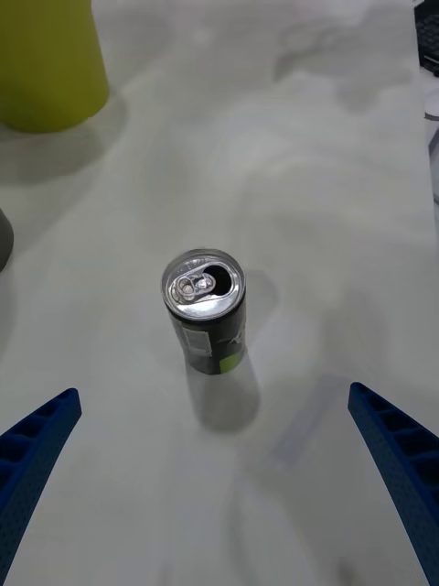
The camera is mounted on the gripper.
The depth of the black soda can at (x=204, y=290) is 8.7 inches.
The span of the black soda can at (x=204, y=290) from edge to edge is 1.9 inches.
